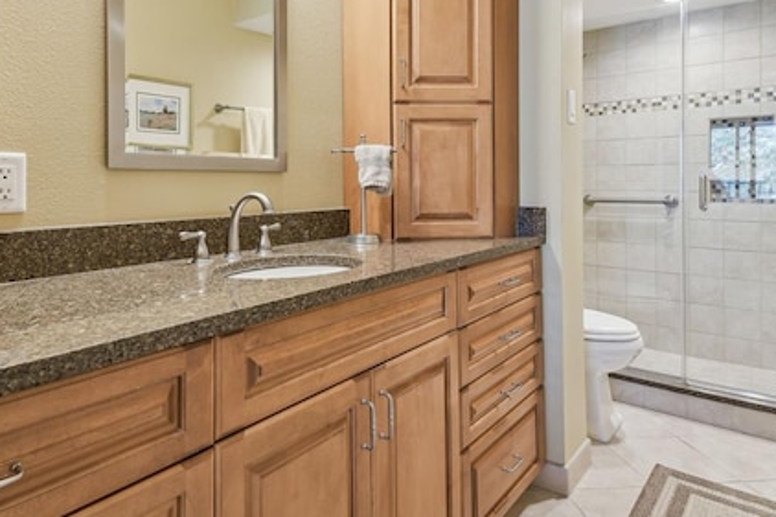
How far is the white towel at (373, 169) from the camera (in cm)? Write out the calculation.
Edge pixels: (375, 144), (375, 193)
True size ≈ 15.8 cm
Apparent size = 193 - 144 = 49 px
Focal length ≈ 550 px
Depth = focal length × true size / apparent size = 550 × 15.8 / 49 = 177.3 cm
